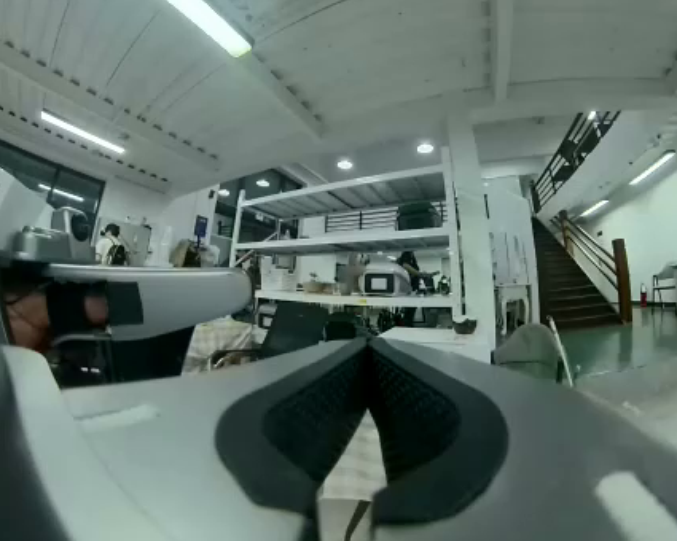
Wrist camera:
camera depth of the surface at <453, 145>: 5.6 feet
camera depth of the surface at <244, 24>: 3.9 feet
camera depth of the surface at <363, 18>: 3.6 feet
